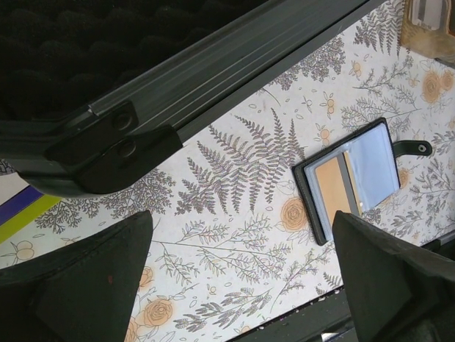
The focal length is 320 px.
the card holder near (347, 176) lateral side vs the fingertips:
right
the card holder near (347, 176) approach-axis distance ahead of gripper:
163mm
